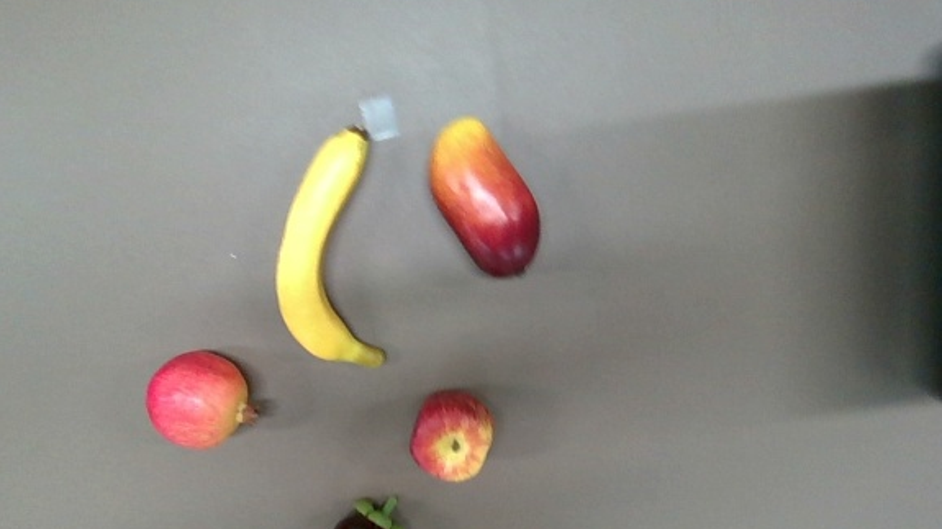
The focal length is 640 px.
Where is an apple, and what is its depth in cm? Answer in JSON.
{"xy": [451, 434], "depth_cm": 49.8}
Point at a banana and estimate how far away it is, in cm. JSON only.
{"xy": [318, 253], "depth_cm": 49.1}
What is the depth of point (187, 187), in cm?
50.6
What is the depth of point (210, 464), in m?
0.577
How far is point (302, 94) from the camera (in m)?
0.486
